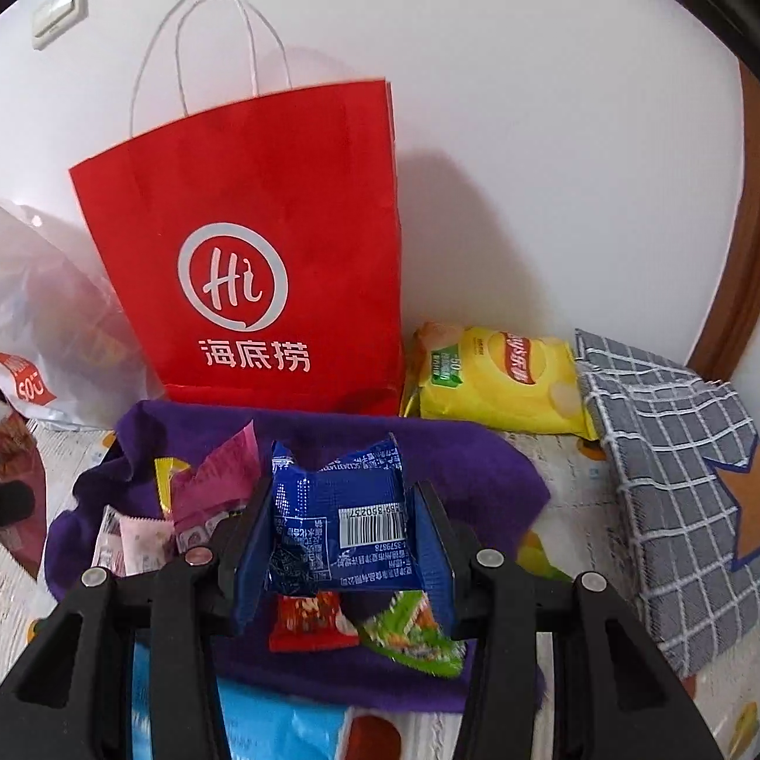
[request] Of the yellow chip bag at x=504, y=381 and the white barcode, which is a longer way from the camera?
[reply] yellow chip bag
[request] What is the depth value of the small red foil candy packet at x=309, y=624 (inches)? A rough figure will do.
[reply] 8
